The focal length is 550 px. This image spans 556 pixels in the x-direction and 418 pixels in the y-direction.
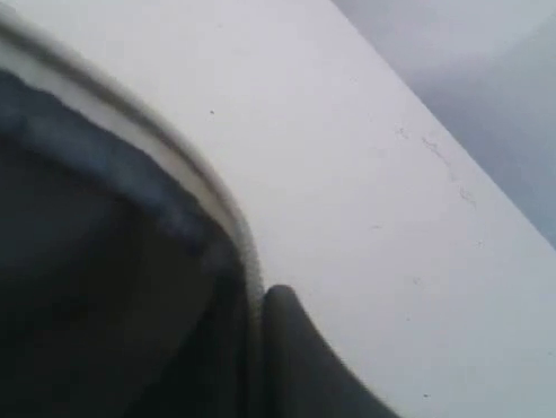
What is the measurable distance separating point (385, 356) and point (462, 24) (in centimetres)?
29.0

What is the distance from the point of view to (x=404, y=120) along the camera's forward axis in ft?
1.515

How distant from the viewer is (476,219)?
461 millimetres

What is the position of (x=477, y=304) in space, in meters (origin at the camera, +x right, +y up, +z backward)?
(0.149, -0.071, -0.433)

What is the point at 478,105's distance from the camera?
52.1 cm

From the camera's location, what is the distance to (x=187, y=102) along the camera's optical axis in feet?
1.227

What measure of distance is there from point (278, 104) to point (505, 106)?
0.225m

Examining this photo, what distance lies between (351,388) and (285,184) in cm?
31.2

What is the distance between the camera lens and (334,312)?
37.5 cm

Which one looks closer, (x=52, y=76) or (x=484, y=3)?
(x=52, y=76)

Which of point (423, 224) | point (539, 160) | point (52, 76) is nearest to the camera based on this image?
point (52, 76)

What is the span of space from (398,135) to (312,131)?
3.17 inches

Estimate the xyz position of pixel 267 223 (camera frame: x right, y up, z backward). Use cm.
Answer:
(-0.7, -0.9, -37.3)

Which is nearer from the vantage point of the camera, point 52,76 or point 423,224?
point 52,76

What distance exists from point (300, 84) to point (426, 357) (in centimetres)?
21.7

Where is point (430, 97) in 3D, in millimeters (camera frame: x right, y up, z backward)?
(147, 108, -544)

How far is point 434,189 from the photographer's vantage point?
17.77 inches

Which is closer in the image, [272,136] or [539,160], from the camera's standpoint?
[272,136]

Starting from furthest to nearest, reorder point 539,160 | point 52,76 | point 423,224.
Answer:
1. point 539,160
2. point 423,224
3. point 52,76

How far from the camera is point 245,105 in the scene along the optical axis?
39.6cm

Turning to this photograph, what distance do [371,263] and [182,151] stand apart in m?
0.155

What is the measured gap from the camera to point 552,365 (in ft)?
1.465

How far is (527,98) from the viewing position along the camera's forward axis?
491mm
